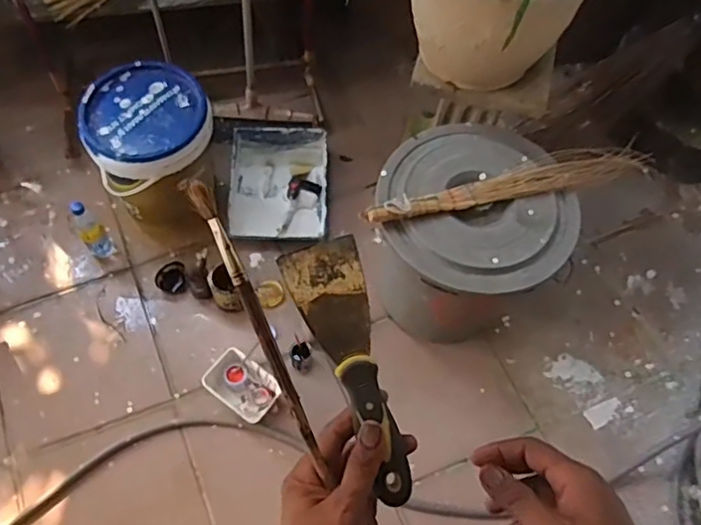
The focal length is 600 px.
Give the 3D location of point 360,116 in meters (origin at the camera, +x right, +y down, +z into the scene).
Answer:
(0.025, -0.436, 1.829)

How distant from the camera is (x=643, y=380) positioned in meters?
1.503

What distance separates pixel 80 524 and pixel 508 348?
1082 millimetres

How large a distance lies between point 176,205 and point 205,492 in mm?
712

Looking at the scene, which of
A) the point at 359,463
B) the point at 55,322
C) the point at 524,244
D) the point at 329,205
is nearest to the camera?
the point at 359,463

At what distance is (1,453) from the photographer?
4.336ft

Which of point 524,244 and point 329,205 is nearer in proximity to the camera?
point 524,244

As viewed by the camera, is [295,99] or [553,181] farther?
[295,99]

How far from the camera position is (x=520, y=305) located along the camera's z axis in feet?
5.171

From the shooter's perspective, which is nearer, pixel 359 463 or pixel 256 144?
pixel 359 463

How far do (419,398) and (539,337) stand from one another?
13.73 inches

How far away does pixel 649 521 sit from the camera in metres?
1.365

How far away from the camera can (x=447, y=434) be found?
141.7 cm

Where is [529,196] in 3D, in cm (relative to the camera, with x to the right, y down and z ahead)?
(36.2, -13.4, 127.4)

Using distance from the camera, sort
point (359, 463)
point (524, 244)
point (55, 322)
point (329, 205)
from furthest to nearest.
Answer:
point (329, 205), point (55, 322), point (524, 244), point (359, 463)

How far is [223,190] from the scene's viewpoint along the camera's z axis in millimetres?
1657

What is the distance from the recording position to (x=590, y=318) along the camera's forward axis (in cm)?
157.7

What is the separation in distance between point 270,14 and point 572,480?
1.542 metres

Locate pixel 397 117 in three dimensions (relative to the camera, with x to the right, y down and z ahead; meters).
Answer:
(0.131, -0.421, 1.791)

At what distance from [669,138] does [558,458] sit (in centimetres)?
148.7

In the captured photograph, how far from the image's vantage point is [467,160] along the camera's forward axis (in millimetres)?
1289

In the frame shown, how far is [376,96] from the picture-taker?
182.0 centimetres

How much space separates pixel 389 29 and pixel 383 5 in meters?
0.067
